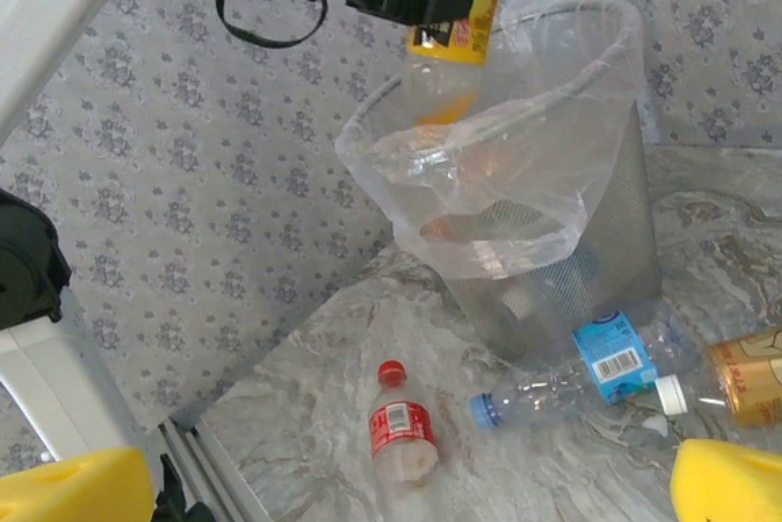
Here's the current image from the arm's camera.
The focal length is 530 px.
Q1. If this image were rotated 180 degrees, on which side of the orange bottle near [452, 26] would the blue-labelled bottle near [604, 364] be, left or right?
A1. left

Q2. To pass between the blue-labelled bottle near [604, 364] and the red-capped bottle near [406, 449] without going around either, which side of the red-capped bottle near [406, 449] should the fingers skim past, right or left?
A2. right

